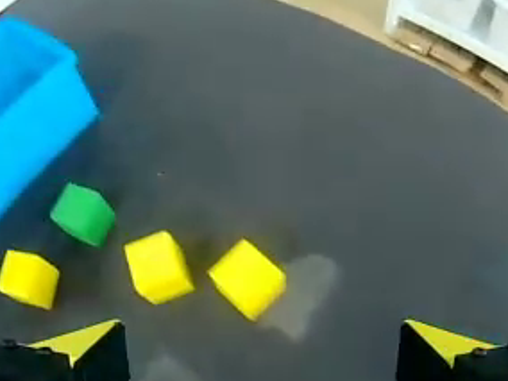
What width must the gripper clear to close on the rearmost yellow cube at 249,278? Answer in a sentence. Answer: The real width of the rearmost yellow cube at 249,278 is roughly 3.8 cm.
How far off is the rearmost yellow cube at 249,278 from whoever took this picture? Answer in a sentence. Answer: The rearmost yellow cube at 249,278 appears at a camera distance of 20.5 cm.
